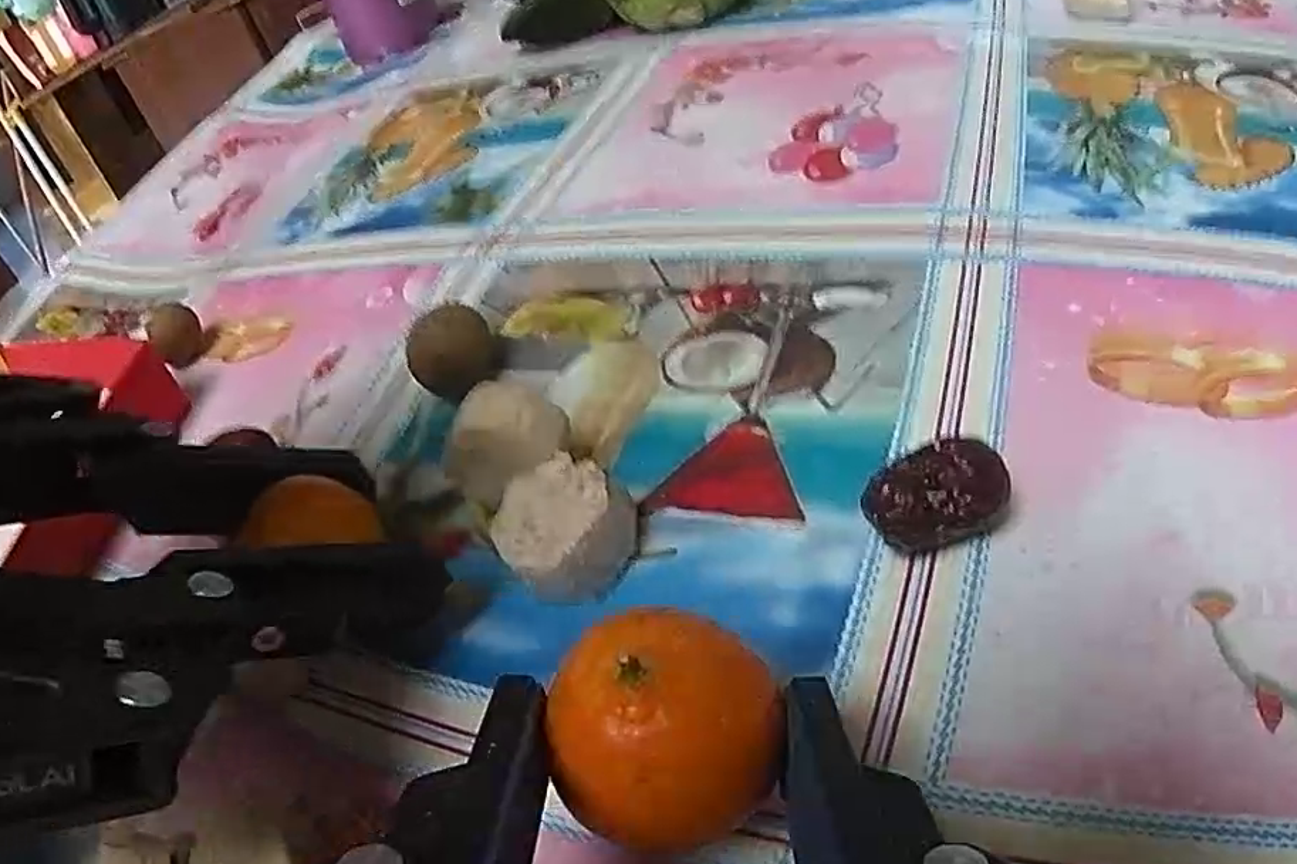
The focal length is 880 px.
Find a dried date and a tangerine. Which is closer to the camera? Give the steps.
Dried date: pixel (936, 490), depth ≈ 14.4 cm
Tangerine: pixel (666, 729), depth ≈ 10.1 cm
Depths: 10.1 < 14.4
Answer: tangerine
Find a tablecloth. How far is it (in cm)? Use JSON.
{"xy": [1242, 537], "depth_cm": 13.4}
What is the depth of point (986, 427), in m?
0.167
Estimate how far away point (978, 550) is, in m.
0.150
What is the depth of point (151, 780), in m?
0.090
